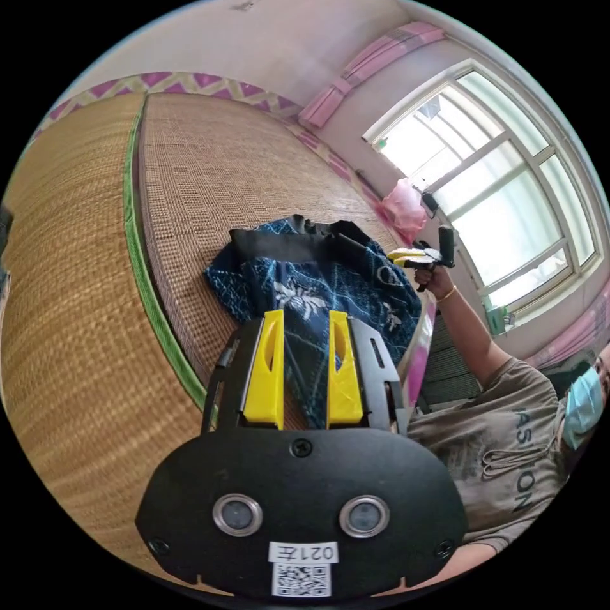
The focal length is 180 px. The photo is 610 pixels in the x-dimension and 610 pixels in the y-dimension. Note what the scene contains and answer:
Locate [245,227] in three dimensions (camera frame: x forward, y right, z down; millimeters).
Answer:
(292, -105, -137)

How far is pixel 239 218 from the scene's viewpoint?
29.3 centimetres

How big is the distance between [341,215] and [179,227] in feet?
1.62

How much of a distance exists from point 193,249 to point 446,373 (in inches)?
75.44

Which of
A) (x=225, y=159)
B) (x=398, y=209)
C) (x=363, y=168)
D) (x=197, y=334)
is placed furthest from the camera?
(x=363, y=168)

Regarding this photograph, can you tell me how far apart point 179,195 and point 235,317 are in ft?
0.80

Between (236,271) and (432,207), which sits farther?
(432,207)

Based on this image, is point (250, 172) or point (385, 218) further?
point (385, 218)

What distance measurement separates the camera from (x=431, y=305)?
76.6 centimetres

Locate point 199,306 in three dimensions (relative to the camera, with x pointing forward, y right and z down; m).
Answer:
(0.193, -0.125, 0.002)

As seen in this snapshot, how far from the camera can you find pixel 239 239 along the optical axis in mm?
234

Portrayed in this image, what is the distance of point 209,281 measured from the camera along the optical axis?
0.691 feet

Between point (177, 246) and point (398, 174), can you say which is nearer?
point (177, 246)

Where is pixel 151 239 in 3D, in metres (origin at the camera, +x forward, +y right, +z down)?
(0.180, -0.204, -0.088)

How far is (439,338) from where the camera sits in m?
1.26

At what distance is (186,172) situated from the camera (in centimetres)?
26.2

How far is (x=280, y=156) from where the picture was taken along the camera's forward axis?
552 millimetres

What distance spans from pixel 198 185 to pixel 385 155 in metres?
1.59

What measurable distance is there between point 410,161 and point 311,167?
1.18m

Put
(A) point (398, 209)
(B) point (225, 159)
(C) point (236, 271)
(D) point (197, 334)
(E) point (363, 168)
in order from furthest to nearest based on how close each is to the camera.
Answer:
(E) point (363, 168)
(A) point (398, 209)
(B) point (225, 159)
(C) point (236, 271)
(D) point (197, 334)

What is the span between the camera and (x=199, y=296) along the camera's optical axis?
198 mm

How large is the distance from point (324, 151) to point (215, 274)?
54.95 inches

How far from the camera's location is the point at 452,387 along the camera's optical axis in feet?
4.07
